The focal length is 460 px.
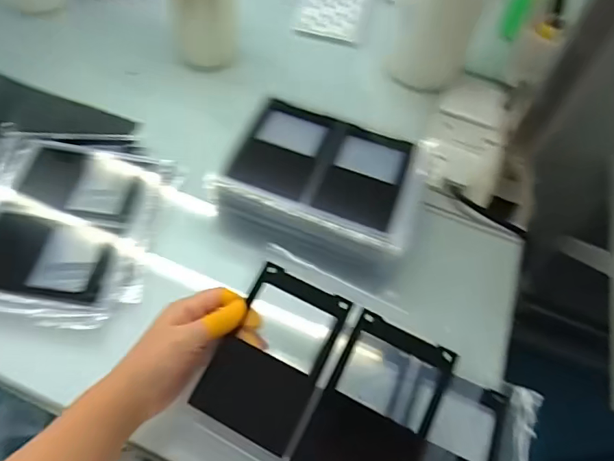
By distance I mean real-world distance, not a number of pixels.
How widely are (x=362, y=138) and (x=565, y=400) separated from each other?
102.8 cm

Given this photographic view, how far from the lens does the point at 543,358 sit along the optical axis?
4.287 feet

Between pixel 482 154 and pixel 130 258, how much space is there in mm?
477

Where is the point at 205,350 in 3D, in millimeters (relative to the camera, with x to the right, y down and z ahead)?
(-84, 100, 388)

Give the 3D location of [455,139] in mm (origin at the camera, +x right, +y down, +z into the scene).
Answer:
(221, -135, 692)

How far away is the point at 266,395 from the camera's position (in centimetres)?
49.7

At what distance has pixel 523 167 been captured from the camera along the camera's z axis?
0.62 meters

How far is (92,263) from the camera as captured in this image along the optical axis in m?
0.48

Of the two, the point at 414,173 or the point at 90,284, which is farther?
the point at 414,173

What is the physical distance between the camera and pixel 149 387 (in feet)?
1.15

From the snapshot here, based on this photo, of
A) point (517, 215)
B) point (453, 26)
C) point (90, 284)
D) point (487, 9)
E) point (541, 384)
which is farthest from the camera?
point (541, 384)

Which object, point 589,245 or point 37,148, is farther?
point 589,245

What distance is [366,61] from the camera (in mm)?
767

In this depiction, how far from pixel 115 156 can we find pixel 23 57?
470 millimetres

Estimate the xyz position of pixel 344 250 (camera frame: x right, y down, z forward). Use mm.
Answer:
(42, 23, 520)

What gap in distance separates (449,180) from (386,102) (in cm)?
22.0

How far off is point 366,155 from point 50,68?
69.7cm

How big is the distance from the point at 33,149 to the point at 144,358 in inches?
13.65

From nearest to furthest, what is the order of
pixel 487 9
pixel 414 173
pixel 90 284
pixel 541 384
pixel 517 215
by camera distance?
pixel 90 284, pixel 414 173, pixel 517 215, pixel 487 9, pixel 541 384

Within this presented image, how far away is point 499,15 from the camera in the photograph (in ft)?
2.63

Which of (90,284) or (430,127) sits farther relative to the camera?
(430,127)

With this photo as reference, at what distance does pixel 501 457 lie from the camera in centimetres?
41.9

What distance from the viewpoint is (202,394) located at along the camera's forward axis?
48.9 cm
